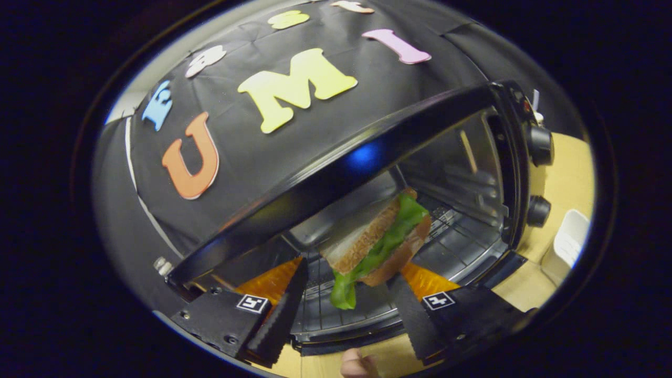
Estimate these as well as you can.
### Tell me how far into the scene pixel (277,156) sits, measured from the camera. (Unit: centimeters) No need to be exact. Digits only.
48

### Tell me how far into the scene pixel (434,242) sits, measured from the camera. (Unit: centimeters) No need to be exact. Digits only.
17

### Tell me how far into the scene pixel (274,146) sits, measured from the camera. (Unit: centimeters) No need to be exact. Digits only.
47

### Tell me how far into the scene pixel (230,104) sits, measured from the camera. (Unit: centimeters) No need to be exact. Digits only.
41

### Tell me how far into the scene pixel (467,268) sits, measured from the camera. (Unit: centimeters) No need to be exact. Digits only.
11

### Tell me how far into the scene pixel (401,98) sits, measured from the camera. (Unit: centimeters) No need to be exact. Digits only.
45

